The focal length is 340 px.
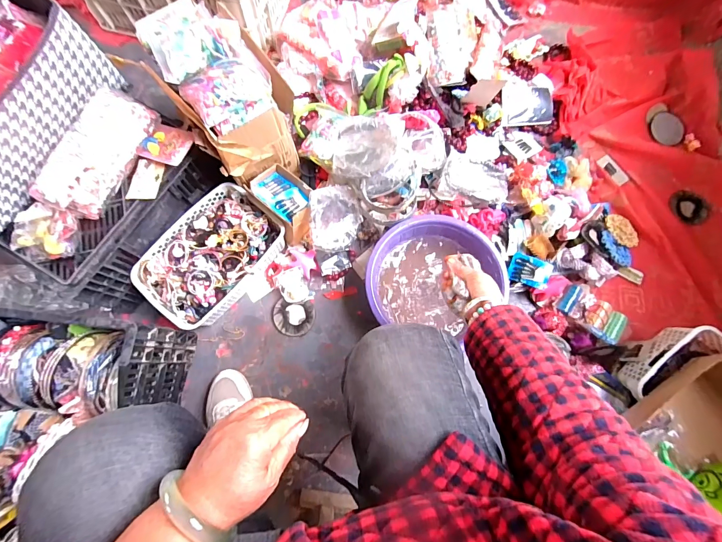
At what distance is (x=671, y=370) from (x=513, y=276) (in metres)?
0.376

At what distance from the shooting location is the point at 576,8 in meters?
1.095

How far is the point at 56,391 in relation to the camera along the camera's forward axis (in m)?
0.584

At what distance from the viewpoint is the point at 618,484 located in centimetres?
23.7

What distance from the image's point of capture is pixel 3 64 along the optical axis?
52.2 centimetres

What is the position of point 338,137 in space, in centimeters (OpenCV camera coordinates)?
(-5.2, -31.3, 80.2)

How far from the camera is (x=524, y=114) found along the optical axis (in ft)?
3.118

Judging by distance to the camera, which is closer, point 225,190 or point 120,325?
point 120,325

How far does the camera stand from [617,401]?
0.724 metres

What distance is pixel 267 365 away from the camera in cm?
76.1

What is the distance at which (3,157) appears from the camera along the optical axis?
21.27 inches

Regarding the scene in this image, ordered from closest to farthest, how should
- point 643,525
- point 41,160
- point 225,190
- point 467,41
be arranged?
point 643,525
point 41,160
point 225,190
point 467,41

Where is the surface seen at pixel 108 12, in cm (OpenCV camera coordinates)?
(-67.4, -68.9, 91.4)

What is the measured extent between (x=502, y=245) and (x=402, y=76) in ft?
1.508

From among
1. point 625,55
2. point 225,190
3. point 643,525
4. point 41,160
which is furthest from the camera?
point 625,55

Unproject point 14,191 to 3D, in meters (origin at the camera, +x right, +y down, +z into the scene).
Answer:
(-0.596, -0.136, 0.590)

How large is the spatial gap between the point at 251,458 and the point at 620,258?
90.9 centimetres

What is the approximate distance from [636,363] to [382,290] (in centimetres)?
56.0

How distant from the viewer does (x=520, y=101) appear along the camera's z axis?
3.068ft

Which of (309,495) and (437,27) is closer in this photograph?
(309,495)

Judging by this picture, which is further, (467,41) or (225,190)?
(467,41)

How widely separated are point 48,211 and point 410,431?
715 millimetres

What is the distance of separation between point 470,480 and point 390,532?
0.371ft
